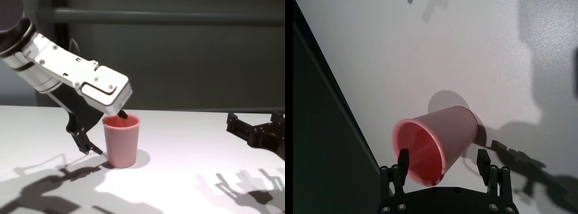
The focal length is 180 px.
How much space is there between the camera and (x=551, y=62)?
148 millimetres

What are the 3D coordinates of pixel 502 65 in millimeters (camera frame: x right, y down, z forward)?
(69, -41, 174)

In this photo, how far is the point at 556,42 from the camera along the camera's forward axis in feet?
0.468

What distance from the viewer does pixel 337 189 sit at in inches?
27.56

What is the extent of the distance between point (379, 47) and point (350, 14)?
10.0 cm

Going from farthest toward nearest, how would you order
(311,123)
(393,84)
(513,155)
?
1. (311,123)
2. (393,84)
3. (513,155)

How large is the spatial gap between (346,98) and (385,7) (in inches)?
9.40

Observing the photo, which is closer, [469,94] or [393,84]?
[469,94]

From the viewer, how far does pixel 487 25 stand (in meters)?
0.174

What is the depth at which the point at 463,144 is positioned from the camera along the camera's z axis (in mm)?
174

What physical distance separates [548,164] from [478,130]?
77 millimetres

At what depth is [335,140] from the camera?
80.3 cm

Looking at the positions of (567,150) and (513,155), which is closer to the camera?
(567,150)

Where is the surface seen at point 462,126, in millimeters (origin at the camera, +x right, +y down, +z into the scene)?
(30, 20, 181)

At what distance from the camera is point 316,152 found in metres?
0.732

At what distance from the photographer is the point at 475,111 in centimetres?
20.5

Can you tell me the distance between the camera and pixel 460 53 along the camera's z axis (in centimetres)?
20.0

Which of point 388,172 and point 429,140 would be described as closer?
point 388,172

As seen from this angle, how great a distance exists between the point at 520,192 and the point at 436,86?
0.159 meters

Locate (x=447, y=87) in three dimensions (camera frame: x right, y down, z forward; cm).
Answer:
(1.8, -2.5, 22.2)

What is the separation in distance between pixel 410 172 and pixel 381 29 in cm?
22.1

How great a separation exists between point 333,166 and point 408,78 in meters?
0.683

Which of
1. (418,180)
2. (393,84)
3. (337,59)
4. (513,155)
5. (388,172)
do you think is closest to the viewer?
(388,172)
